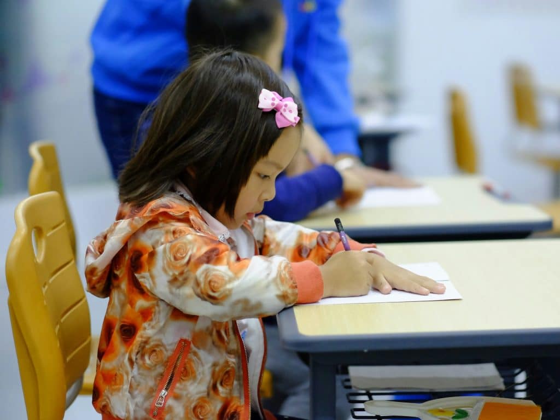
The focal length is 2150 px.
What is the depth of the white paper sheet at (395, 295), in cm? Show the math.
Opposite edges: (317, 304), (462, 298)
True size ≈ 18.8 cm
Apparent size = √((462 − 317)² + (304 − 298)²) = 145 px
Distance = focal length × true size / apparent size = 2150 × 18.8 / 145 = 278.8 cm
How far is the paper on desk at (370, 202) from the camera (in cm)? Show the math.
Opposite edges: (315, 211), (440, 199)
True size ≈ 20.2 cm
Apparent size = √((440 − 315)² + (211 − 199)²) = 126 px
Distance = focal length × true size / apparent size = 2150 × 20.2 / 126 = 344.7 cm
